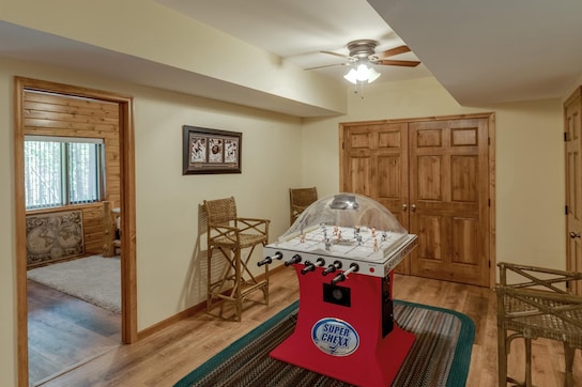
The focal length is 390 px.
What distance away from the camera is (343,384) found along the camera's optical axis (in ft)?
8.60

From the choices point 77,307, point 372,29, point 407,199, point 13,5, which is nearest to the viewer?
point 13,5

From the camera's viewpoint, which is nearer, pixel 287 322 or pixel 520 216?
pixel 287 322

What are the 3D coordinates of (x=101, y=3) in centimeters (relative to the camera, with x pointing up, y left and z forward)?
(111, 111, 224)

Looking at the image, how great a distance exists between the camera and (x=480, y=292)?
4552mm

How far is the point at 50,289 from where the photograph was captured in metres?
4.60

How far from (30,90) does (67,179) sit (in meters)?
4.28

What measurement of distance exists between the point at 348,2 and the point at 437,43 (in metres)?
0.68

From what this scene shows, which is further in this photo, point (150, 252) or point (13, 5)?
point (150, 252)

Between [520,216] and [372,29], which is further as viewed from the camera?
[520,216]

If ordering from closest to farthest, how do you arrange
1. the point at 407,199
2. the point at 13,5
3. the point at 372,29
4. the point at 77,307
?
the point at 13,5
the point at 372,29
the point at 77,307
the point at 407,199

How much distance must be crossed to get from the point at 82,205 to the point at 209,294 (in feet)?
12.3

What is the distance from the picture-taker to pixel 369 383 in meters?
2.57

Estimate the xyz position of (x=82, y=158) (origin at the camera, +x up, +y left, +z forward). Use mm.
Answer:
(601, 3602, 6533)

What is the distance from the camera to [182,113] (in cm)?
369

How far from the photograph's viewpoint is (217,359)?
291 centimetres

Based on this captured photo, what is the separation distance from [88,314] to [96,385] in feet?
4.85

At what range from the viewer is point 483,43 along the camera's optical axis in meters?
2.33

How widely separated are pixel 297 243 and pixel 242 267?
1660mm

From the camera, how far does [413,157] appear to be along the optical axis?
5.09m

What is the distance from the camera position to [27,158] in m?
5.83

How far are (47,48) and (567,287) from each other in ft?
14.9

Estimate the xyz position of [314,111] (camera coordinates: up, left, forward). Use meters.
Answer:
(1.08, -0.30, 5.16)
